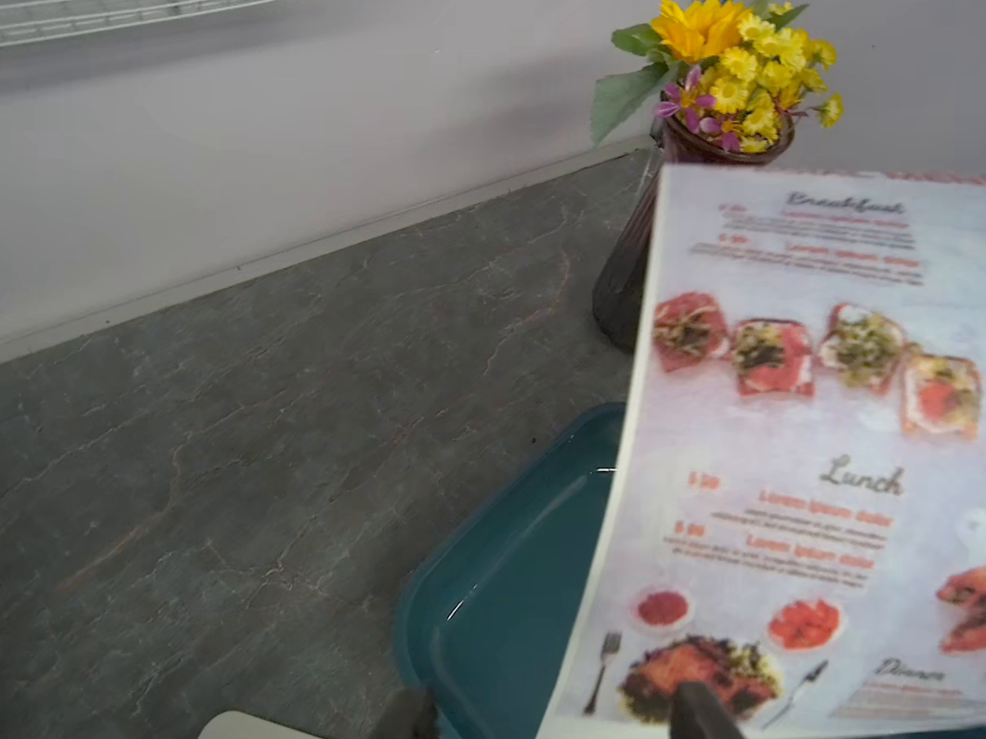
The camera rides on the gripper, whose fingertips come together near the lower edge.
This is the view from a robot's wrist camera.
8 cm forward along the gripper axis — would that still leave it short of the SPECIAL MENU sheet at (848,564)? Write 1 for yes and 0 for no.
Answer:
0
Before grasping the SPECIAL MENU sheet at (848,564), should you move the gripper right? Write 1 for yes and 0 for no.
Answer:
1
